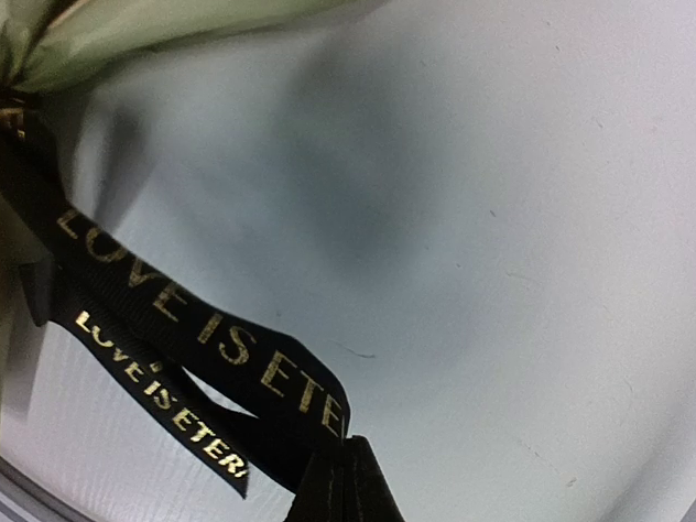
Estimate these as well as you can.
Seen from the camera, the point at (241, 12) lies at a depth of 7.9 cm.
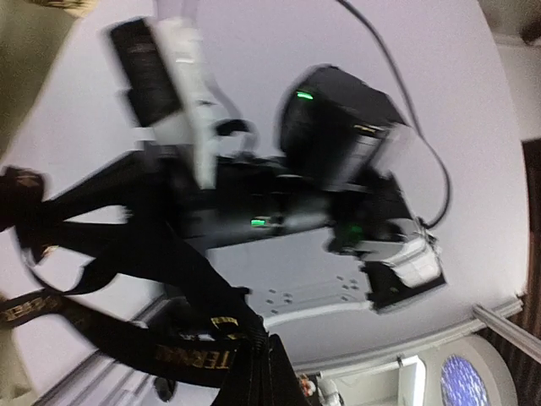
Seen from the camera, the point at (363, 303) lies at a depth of 39.6 cm.
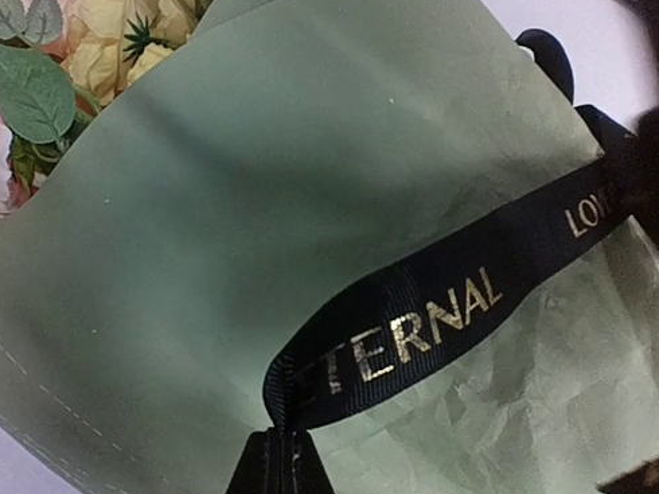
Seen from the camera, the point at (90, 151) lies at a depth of 14.1 cm.
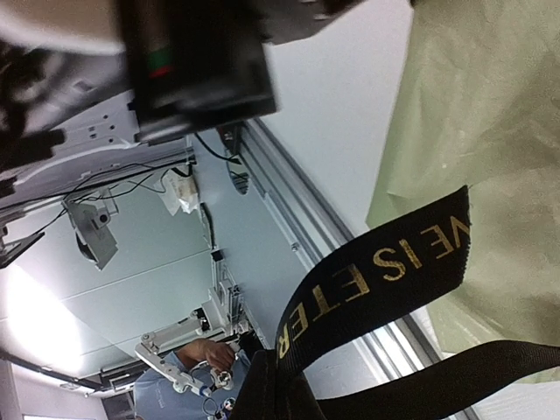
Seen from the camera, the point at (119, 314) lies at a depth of 197.7 cm.
